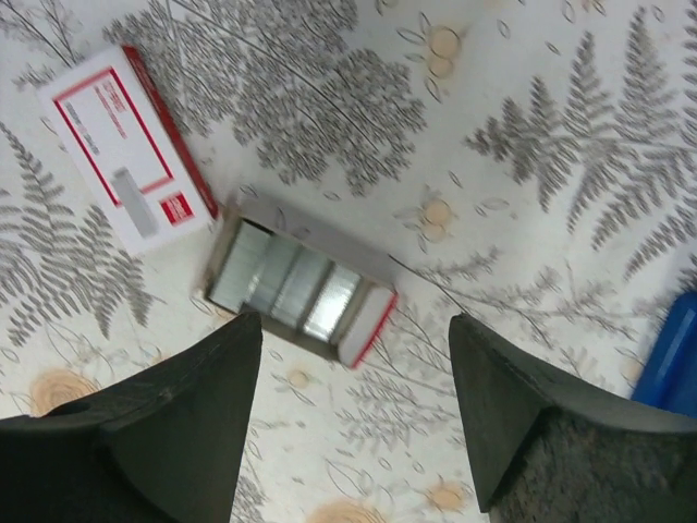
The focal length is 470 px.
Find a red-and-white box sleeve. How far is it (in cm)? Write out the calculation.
Position in the image: (126, 146)
Endpoints: (81, 64), (173, 238)
Size in the image = sqrt((173 - 81)**2 + (238 - 64)**2) = 197 px
Real size ~ 6.8 cm
Depth = focal length * real size / size in the image = 470 * 6.8 / 197 = 16.2 cm
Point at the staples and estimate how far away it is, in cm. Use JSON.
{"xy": [288, 284], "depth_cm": 18.8}
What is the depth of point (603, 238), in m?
0.179
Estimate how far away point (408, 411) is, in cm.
20.7
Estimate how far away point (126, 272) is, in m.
0.199
